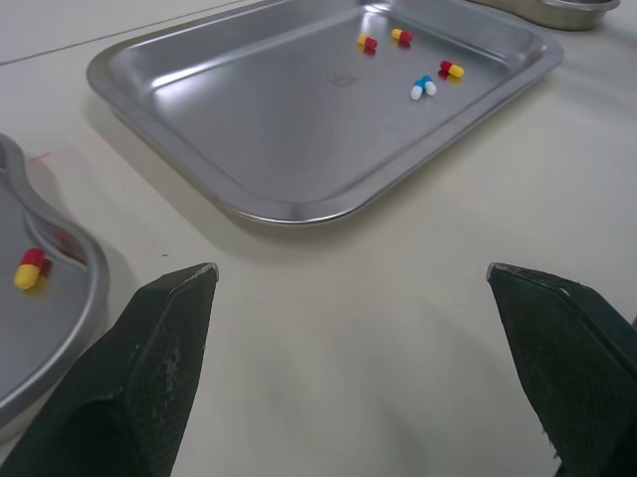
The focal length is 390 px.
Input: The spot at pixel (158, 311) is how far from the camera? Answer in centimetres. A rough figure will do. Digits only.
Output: 7
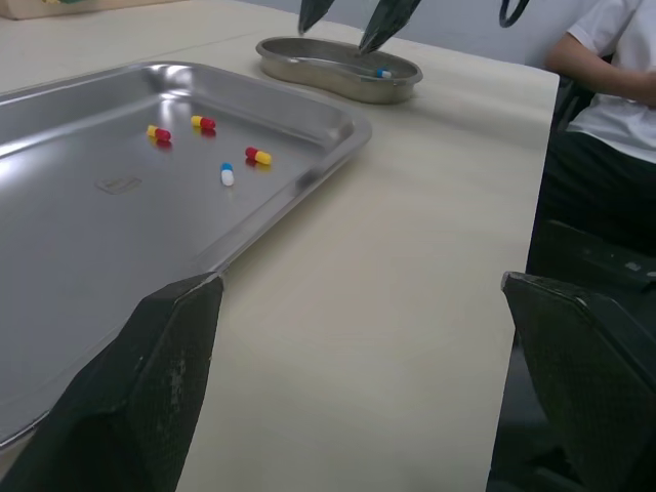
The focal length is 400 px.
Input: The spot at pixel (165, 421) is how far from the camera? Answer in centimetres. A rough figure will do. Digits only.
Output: 7
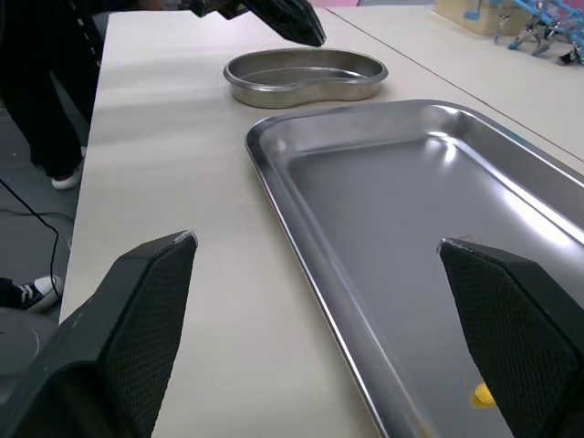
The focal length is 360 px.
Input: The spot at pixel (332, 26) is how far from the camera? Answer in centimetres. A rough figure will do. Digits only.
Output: 60
